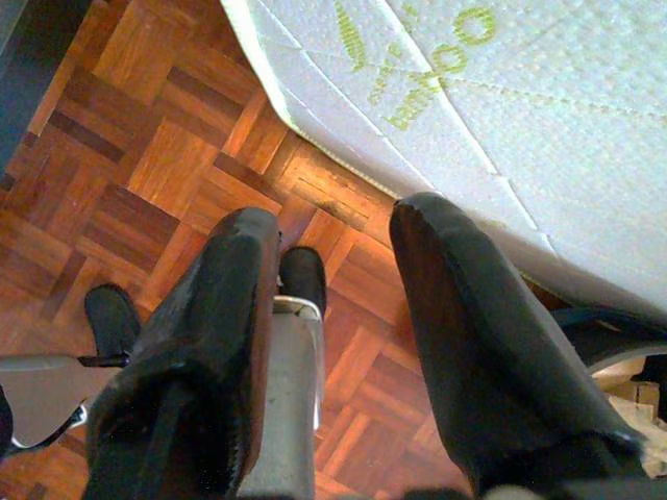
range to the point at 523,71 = 17.6 cm
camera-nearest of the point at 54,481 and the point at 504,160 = the point at 504,160
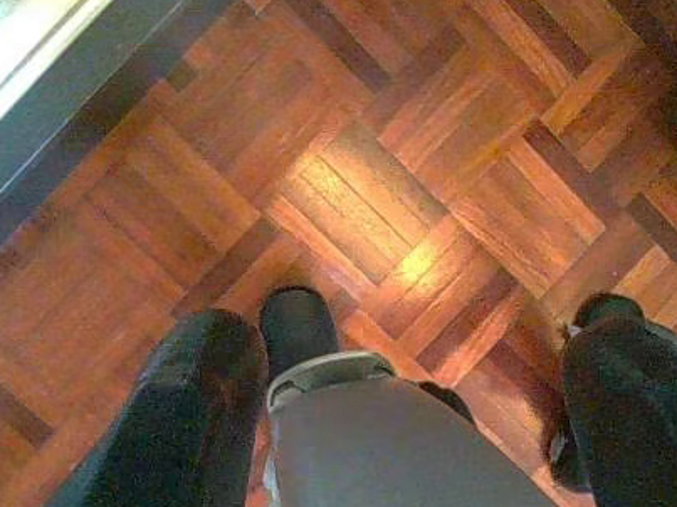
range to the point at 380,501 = 15.1 cm
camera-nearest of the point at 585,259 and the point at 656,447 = the point at 656,447
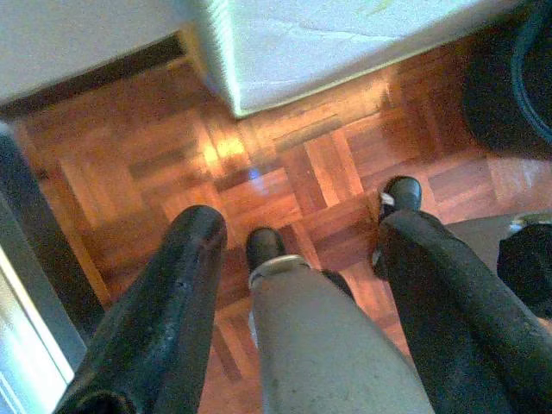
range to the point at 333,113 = 65.2 cm
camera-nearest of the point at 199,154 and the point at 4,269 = the point at 4,269
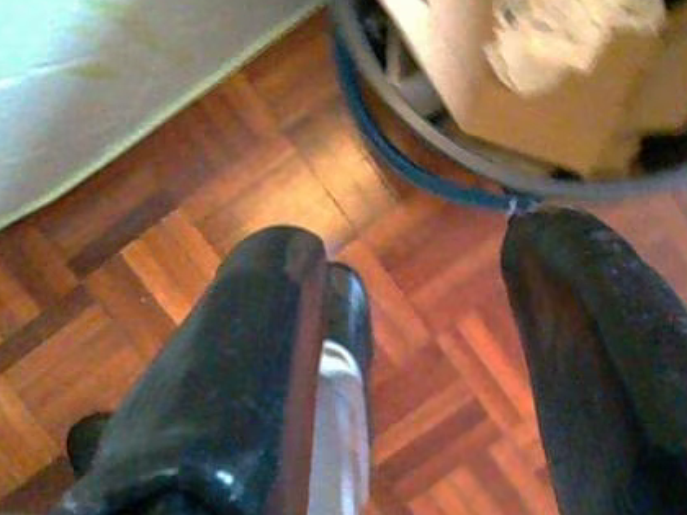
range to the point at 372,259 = 65.5 cm
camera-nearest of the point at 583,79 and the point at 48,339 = the point at 583,79
